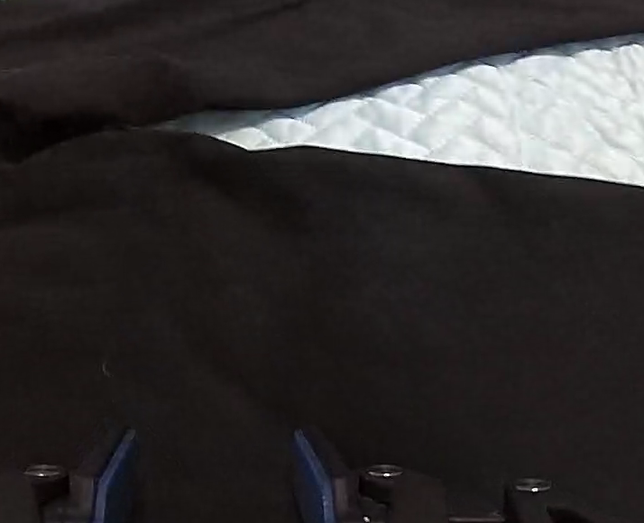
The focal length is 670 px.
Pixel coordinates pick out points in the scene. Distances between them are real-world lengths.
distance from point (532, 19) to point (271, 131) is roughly 132 millimetres
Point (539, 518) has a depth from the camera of 83 millimetres.
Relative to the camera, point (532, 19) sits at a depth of 284 millimetres.
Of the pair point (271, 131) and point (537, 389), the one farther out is point (271, 131).
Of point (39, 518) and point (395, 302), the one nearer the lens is point (39, 518).
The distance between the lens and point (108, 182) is 235 millimetres.
